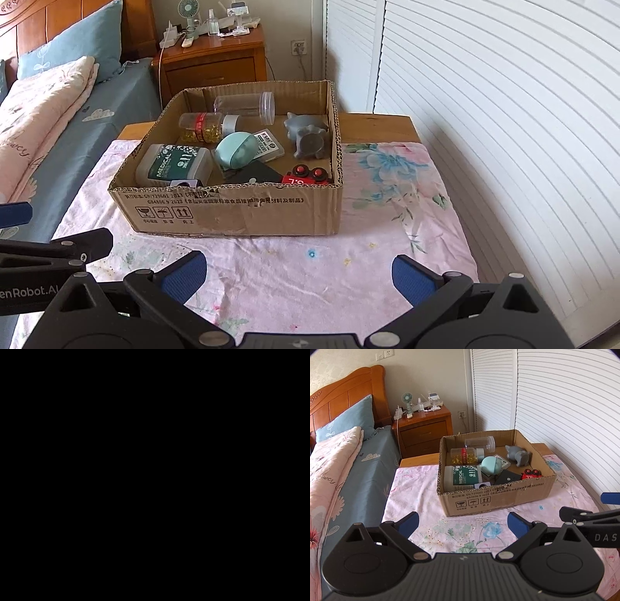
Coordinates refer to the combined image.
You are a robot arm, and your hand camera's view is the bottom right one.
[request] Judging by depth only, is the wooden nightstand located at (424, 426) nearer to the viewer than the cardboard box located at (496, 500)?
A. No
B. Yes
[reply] A
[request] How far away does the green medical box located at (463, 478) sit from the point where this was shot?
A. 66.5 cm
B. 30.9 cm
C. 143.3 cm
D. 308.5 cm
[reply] B
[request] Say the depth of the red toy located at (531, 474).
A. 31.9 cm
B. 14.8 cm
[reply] A
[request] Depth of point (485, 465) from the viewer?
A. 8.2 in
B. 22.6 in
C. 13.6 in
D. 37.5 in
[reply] C
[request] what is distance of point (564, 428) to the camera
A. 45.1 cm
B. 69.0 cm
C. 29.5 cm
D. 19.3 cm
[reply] A
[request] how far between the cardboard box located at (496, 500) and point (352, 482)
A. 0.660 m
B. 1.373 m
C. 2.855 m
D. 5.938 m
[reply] A
